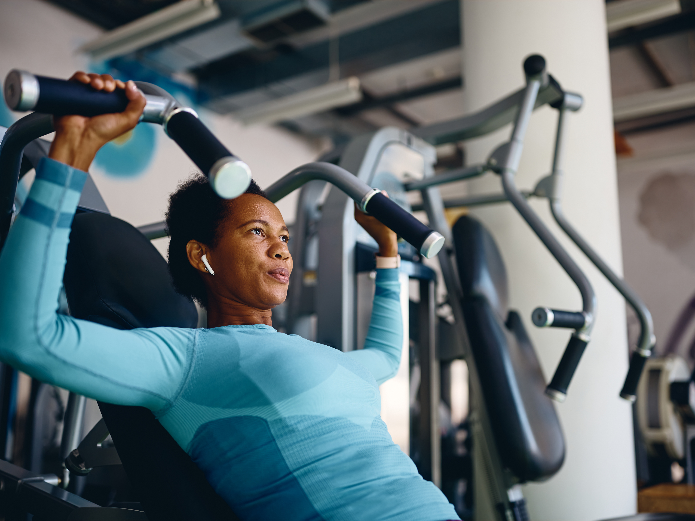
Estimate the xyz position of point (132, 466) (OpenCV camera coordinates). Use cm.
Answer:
(-31, 30, 87)

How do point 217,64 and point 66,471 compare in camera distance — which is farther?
point 217,64

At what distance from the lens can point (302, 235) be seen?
2126 mm

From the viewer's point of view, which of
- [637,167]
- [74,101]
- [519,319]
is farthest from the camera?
[637,167]

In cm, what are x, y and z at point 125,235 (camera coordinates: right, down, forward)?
(-40, -4, 107)

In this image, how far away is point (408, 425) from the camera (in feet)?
5.56

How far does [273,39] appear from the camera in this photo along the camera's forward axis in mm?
4176

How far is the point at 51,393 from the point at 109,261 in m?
2.34

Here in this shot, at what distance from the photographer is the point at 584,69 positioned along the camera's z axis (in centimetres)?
230

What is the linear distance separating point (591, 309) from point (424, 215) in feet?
16.3

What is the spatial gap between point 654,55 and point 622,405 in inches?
152

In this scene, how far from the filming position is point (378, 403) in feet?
3.21

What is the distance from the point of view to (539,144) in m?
2.31

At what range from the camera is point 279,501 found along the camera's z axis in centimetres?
82

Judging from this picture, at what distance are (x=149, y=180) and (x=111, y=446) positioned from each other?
3064 mm

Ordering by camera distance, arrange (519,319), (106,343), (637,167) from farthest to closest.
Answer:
(637,167), (519,319), (106,343)

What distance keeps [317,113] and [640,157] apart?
3.50 m

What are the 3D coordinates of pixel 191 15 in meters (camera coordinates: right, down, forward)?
(-0.90, -1.42, 3.47)

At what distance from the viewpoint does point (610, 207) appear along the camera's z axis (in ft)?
7.33

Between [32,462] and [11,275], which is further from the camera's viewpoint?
[32,462]

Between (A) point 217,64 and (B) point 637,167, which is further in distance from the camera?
(B) point 637,167

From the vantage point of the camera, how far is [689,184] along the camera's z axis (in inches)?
242

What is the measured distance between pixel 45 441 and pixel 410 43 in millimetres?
3518
